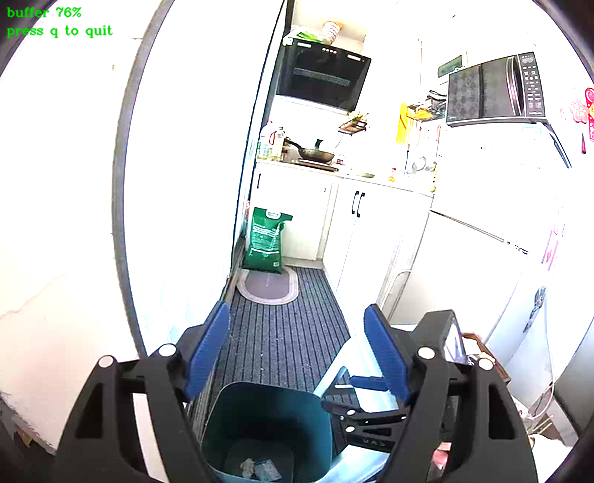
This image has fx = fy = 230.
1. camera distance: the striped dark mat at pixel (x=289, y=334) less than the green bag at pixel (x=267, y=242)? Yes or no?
Yes
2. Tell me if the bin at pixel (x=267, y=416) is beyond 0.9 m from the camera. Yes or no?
No
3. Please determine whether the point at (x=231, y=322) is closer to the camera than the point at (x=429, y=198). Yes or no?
No
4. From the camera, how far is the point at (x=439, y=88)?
About 1.060 m
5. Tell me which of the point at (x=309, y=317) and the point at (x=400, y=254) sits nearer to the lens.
The point at (x=400, y=254)
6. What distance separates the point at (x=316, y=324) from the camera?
About 1.094 m
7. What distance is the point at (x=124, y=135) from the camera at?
About 0.142 m
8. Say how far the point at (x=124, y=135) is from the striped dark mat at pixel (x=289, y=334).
About 0.991 m
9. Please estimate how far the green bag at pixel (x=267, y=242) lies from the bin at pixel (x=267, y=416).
About 1.165 m
